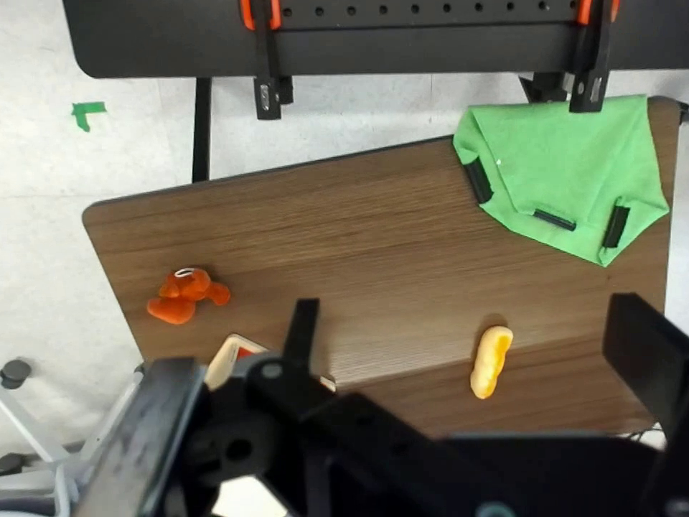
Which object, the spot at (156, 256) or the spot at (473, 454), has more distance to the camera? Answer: Probably the spot at (156, 256).
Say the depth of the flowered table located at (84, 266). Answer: I don't see any flowered table in this image.
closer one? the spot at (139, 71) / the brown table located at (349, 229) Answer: the spot at (139, 71)
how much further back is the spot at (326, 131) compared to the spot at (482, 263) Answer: The spot at (326, 131) is farther by 66.0 centimeters.
